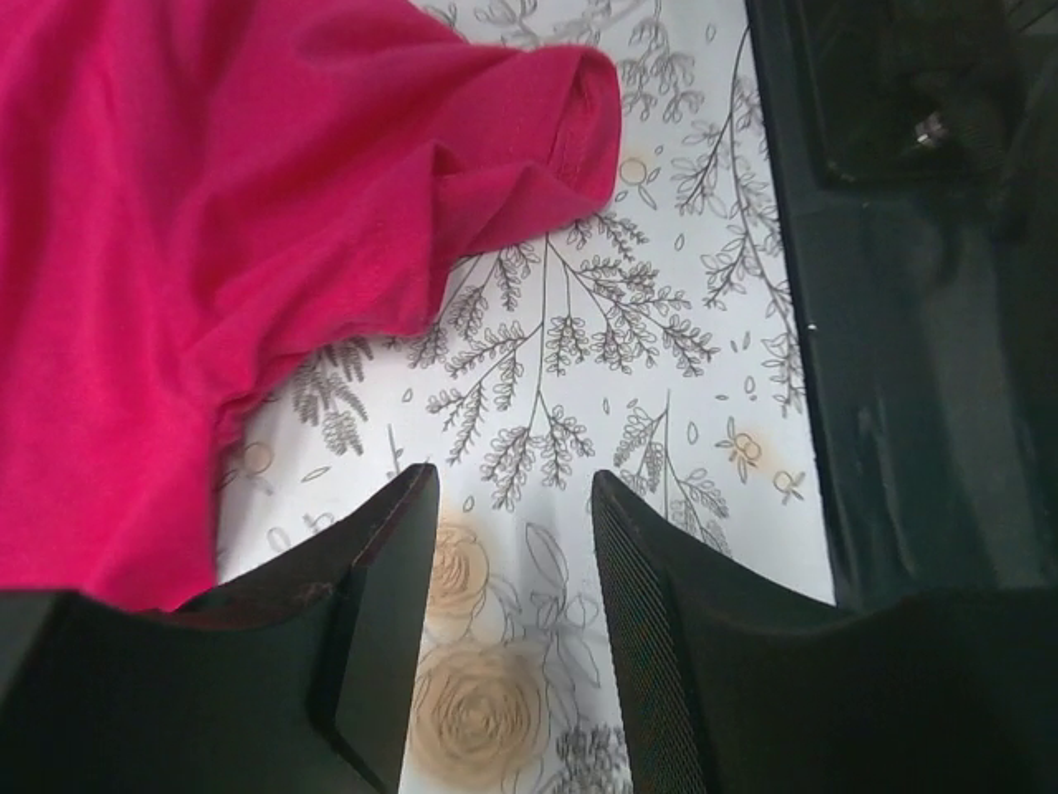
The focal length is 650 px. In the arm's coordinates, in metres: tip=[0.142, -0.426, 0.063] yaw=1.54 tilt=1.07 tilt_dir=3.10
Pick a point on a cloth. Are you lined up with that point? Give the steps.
Cloth: pixel (243, 182)
Going straight down, the gripper lands at: (508, 493)
Error right in the picture ≈ -0.082 m
Error up in the picture ≈ 0.093 m
Picture right, in the arm's axes = (cos(yaw), sin(yaw)) = (cos(1.54), sin(1.54)) = (0.031, 1.000)
Picture up, in the arm's axes = (-sin(yaw), cos(yaw)) = (-1.000, 0.031)
Move = error right × picture right + error up × picture up = -0.082 × (0.031, 1.000) + 0.093 × (-1.000, 0.031) = (-0.096, -0.079) m
New position = tip + move = (0.142, -0.426) + (-0.096, -0.079) = (0.046, -0.505) m
Length of the move = √((-0.096)² + (-0.079)²) = 0.124 m
Lined up (within 0.02 m)? 0.124 ≥ 0.02, so no
